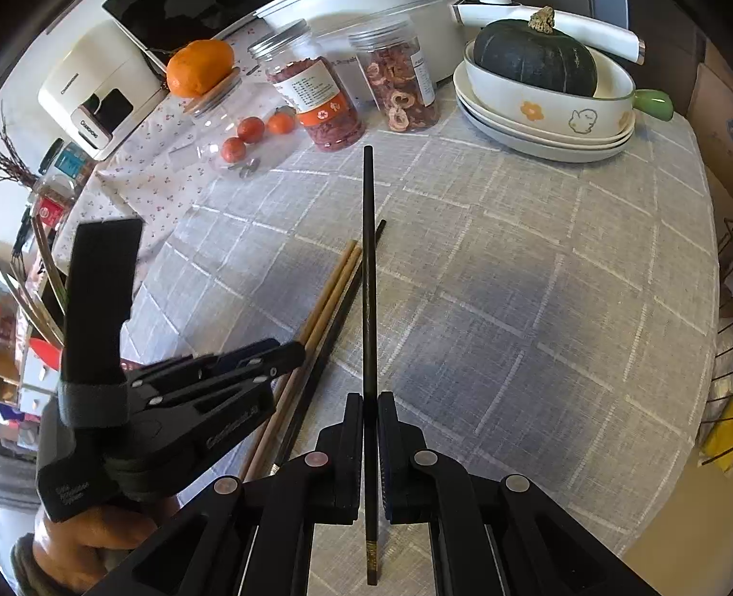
Guess how far the jars at x=322, y=104 is from the lens. I need it in centimetres. Just the number. Answer: 23.5
Okay, how far behind the spot at x=472, y=354 does the spot at x=249, y=190 sit, in centimetres? Just the number. Answer: 15.4
Say the depth of the spot at x=356, y=547. I need it in centimetres. Just the number. Answer: 14.1
which one closer to camera, the spot at x=420, y=102 or the spot at x=525, y=280? Answer: spot at x=525, y=280
what depth is the spot at x=485, y=238 at
I need it in centimetres. Just the number. Answer: 19.1
What's the range from the camera to the spot at x=303, y=323, in centimetres? Just the number. Answer: 22.0
how far is it the jars at x=322, y=104 to the spot at x=525, y=280
I need it in centimetres. Just the number. Answer: 23.3
Now find how far the spot at x=356, y=547 is from the spot at x=249, y=190. I need it in centimetres. Just the number. Answer: 36.9
